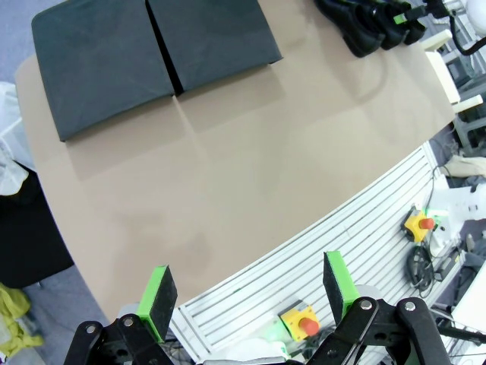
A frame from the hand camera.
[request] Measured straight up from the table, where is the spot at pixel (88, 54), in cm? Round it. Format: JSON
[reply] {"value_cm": 9}
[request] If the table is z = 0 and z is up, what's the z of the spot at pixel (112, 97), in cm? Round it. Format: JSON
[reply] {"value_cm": 7}
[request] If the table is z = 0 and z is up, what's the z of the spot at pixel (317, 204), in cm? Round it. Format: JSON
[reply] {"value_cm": 0}
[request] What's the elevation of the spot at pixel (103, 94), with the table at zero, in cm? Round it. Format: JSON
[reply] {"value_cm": 7}
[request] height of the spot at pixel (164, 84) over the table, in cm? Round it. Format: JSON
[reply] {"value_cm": 7}
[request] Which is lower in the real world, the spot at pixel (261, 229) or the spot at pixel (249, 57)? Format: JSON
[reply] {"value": "spot at pixel (261, 229)"}
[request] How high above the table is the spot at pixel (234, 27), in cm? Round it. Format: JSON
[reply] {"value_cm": 8}
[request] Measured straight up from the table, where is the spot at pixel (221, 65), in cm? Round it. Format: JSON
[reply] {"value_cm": 7}
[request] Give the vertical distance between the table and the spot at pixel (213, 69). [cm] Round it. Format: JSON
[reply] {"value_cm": 7}
